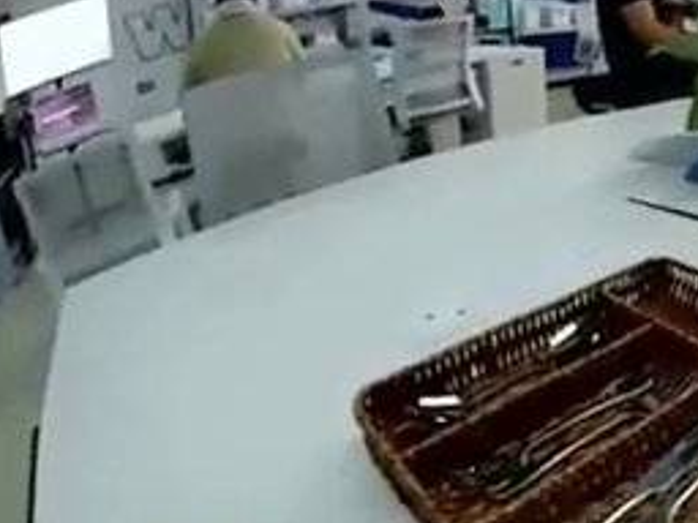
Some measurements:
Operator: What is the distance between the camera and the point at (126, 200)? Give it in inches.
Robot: 73.1
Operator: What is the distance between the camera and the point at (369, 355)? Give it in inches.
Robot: 22.9
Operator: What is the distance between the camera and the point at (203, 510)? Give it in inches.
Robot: 17.1
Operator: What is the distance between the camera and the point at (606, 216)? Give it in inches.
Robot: 29.9
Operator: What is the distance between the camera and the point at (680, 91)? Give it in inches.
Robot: 58.9
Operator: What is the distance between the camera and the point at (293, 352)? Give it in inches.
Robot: 24.4
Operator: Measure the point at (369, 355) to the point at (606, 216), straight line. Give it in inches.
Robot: 16.5
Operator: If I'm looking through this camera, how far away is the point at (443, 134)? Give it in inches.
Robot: 125.1
